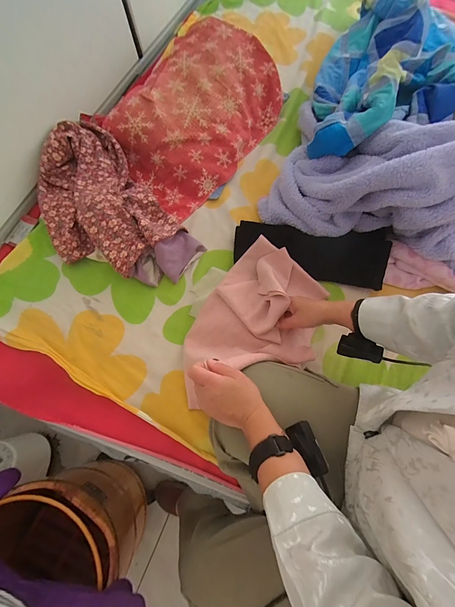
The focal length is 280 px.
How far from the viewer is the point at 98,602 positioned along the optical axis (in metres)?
0.484

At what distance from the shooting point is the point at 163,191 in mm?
724

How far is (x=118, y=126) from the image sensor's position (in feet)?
2.287

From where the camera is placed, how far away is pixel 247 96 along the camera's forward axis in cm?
77.4

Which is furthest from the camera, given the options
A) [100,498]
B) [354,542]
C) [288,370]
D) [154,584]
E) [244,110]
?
[154,584]

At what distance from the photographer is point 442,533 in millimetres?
203

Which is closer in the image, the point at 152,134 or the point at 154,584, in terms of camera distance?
the point at 152,134

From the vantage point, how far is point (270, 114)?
32.12 inches

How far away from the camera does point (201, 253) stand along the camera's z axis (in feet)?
2.204

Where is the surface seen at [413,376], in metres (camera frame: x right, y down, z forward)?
(0.399, 0.156, 0.607)

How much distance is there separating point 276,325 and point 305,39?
98.4cm

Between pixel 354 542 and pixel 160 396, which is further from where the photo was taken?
pixel 160 396

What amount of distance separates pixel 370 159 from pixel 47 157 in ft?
2.324

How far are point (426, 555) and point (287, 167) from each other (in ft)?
2.303

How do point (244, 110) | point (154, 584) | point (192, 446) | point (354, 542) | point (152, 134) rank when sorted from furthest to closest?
1. point (154, 584)
2. point (244, 110)
3. point (152, 134)
4. point (192, 446)
5. point (354, 542)

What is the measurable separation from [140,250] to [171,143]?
297 mm

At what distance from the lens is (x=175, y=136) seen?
2.289 ft

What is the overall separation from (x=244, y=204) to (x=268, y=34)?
28.46 inches

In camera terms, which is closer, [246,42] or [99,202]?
[99,202]

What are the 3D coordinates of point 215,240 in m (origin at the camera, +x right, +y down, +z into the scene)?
(-0.030, -0.159, 0.712)

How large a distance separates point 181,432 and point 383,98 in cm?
78.3

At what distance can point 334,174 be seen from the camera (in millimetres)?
628

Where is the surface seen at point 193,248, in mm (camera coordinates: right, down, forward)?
(-82, -133, 677)
